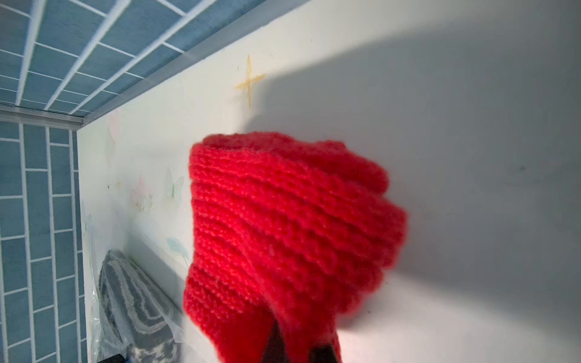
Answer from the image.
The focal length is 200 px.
Operator: Is the surface at (324,318) less than 5 centimetres from the camera?
Robot: No.
Operator: Of the surface at (346,32) and the surface at (466,175), is the latter farther from the camera?
Robot: No.
Operator: Can you tell how far the surface at (103,116) is from the camera? Roughly is fine. Write numbers in words.
Robot: Forty centimetres.
Operator: is the surface at (379,103) closer than 20 centimetres to the camera
Robot: Yes.
